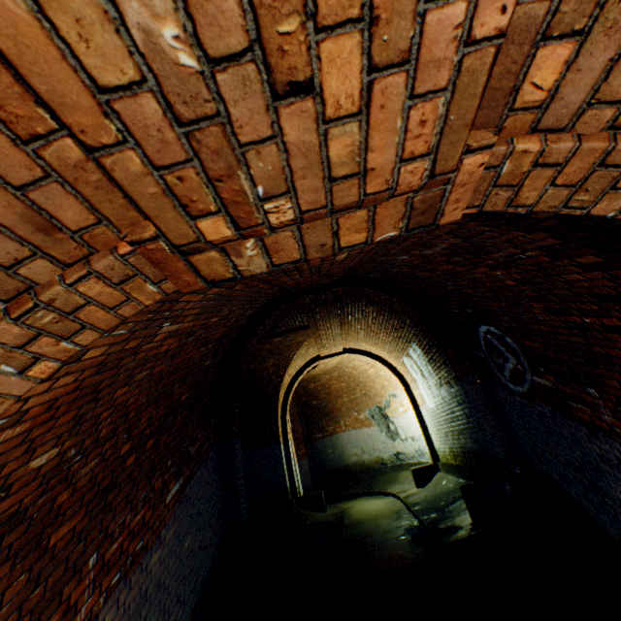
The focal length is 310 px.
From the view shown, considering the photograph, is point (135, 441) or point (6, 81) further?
point (135, 441)

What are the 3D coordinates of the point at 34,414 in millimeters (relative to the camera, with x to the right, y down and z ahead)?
(-1389, 525, 1562)

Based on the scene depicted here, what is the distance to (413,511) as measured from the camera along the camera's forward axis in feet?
22.2

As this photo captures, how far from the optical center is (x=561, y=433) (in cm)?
357

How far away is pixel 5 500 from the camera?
1.66m

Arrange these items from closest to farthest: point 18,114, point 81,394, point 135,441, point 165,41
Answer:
1. point 165,41
2. point 18,114
3. point 81,394
4. point 135,441

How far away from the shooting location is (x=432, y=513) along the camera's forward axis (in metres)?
6.16

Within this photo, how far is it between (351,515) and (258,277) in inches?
351

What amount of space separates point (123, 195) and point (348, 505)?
11834 millimetres

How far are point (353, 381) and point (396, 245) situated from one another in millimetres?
11445

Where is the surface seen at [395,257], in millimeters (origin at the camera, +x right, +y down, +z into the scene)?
(912, -568, 3334)

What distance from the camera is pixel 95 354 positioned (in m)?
1.68

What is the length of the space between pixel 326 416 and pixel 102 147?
14.9 m

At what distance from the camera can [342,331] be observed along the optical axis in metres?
9.45

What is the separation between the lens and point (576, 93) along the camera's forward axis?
0.77 m

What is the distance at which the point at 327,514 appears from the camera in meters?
8.67

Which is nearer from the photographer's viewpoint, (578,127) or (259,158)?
(259,158)

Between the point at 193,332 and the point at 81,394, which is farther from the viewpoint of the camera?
the point at 193,332

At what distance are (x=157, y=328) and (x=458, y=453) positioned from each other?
7.72 metres

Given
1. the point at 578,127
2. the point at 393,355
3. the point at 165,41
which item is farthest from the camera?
the point at 393,355

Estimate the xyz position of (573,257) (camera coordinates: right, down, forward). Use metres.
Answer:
(1.60, -0.32, 1.88)

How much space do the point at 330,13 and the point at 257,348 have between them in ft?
28.5

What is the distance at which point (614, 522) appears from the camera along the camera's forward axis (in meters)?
3.15
